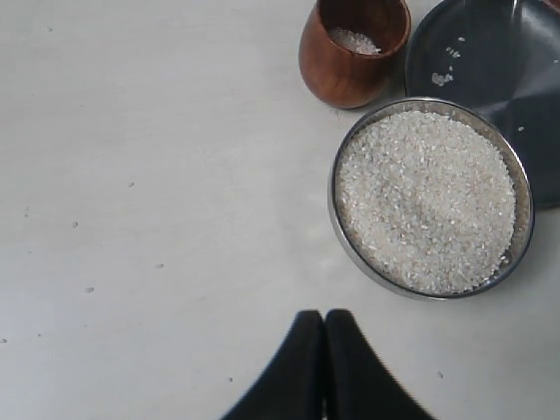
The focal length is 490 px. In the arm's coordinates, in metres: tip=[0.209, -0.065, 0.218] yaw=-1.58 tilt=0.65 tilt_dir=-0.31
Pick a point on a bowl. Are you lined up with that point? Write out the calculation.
Bowl: pixel (344, 239)
Spot straight below the gripper: (247, 346)
Error right in the picture: about 0.050 m
Error up in the picture: about 0.062 m
Picture right, in the arm's axes = (cos(yaw), sin(yaw)) = (cos(-1.58), sin(-1.58)) = (-0.009, -1.000)
Picture up, in the arm's axes = (-sin(yaw), cos(yaw)) = (1.000, -0.009)
Move = error right * picture right + error up * picture up = 0.050 * (-0.009, -1.000) + 0.062 * (1.000, -0.009) = (0.062, -0.051) m
New position = tip + move = (0.209, -0.065) + (0.062, -0.051) = (0.271, -0.116) m
Length of the move = sqrt(0.062^2 + (-0.051)^2) = 0.080 m
Lined up (within 0.02 m)? 0.080 >= 0.02, so no
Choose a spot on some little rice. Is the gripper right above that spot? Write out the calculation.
Little rice: pixel (354, 39)
Spot straight below the gripper: (247, 346)
Error right in the picture: about 0.072 m
Error up in the picture: about 0.232 m
Picture right, in the arm's axes = (cos(yaw), sin(yaw)) = (cos(-1.58), sin(-1.58)) = (-0.009, -1.000)
Picture up, in the arm's axes = (-sin(yaw), cos(yaw)) = (1.000, -0.009)
Move = error right * picture right + error up * picture up = 0.072 * (-0.009, -1.000) + 0.232 * (1.000, -0.009) = (0.231, -0.074) m
New position = tip + move = (0.209, -0.065) + (0.231, -0.074) = (0.440, -0.139) m
Length of the move = sqrt(0.231^2 + (-0.074)^2) = 0.243 m
Lined up (within 0.02 m)? 0.243 >= 0.02, so no
